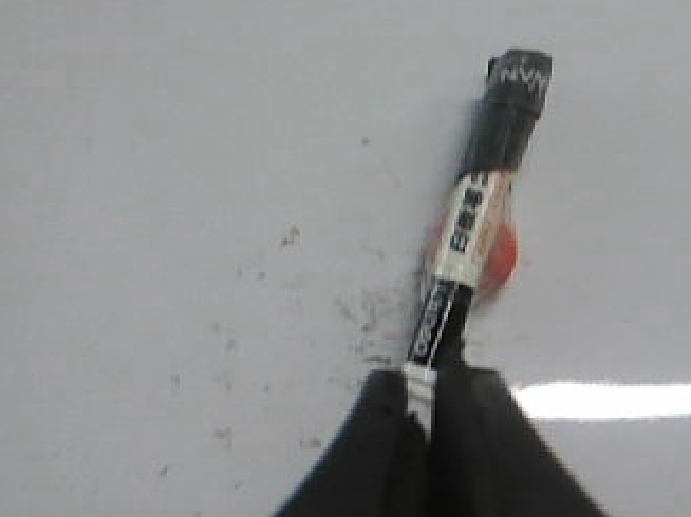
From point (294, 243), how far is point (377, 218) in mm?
29

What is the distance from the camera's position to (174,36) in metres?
0.368

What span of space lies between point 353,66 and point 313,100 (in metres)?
0.019

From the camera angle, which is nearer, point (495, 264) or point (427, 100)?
point (495, 264)

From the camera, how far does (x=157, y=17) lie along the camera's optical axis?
0.370 metres

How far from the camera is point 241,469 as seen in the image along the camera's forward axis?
339 millimetres

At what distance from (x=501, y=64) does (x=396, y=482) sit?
0.251m

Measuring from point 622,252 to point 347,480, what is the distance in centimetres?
26.2

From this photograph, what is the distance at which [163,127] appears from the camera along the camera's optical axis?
1.188ft

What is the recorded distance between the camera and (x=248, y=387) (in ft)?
1.127

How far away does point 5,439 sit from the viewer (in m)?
0.347

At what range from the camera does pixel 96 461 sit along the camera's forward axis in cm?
34.3

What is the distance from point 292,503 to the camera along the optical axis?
9.4cm

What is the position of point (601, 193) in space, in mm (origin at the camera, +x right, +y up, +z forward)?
(87, 22, 346)

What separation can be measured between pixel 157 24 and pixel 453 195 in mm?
123

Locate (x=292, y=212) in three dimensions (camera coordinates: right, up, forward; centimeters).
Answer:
(-1.8, 1.6, 35.3)

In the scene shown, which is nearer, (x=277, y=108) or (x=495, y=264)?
(x=495, y=264)

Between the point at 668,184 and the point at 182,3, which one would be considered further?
the point at 182,3

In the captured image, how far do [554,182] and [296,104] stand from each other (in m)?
0.093

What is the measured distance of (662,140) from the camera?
34.7cm

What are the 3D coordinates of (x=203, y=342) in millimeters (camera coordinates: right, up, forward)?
(-46, -27, 347)
